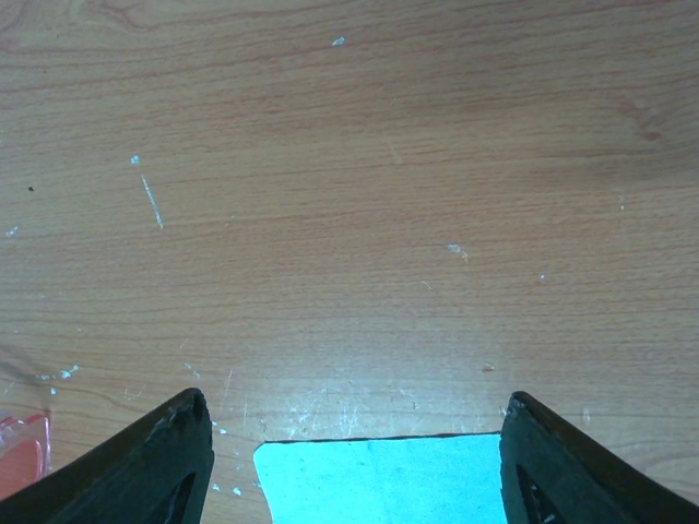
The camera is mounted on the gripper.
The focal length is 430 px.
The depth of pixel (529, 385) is 0.158 metres.
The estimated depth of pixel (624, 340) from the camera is 0.145 metres.
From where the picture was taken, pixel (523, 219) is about 0.145 metres away.
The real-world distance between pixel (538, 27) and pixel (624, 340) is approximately 0.106 metres.
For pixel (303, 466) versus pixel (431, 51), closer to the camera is pixel (431, 51).
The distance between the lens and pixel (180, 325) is 0.199 metres.
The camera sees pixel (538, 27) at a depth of 0.131 metres.
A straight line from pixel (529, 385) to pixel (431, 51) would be 0.124 metres long.
